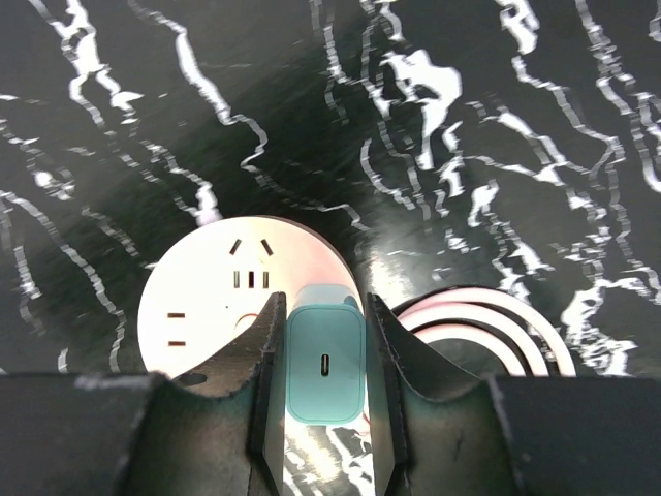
Estimate the camera's range to pixel (x=297, y=48). Round it.
Answer:
8 in
which is nearer, pixel (x=63, y=30) or pixel (x=257, y=391)
Answer:
Pixel (x=257, y=391)
How long would a straight line from pixel (x=297, y=48) to pixel (x=434, y=122) be? Round it.
Answer:
3 in
